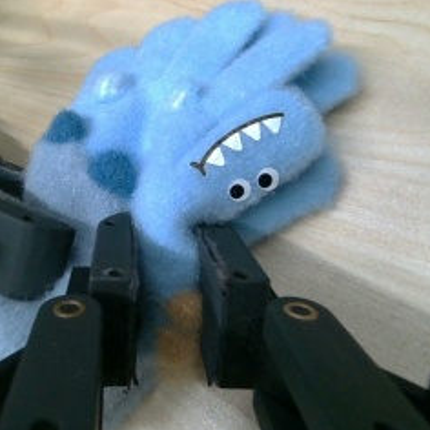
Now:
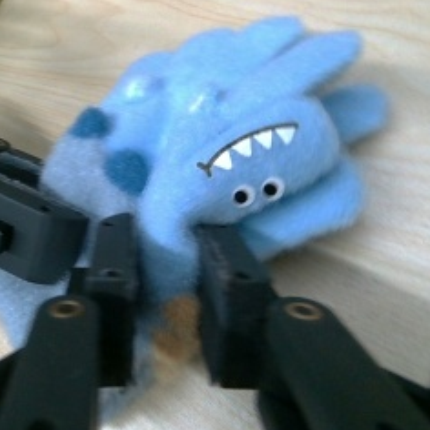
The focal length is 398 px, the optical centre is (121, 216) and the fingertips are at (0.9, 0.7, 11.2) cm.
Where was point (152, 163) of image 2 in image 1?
[138, 162]
